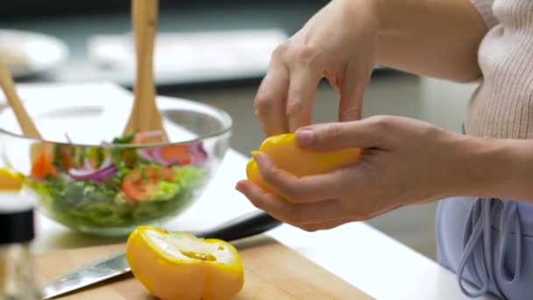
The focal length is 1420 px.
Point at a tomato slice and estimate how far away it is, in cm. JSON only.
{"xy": [145, 182], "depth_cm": 129.8}
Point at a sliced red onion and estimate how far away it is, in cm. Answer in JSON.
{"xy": [93, 174], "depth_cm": 128.3}
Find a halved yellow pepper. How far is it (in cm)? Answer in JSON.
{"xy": [299, 159], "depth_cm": 109.5}
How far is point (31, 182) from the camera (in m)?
1.301
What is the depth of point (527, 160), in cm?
108.3
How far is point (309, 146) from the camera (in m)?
1.067
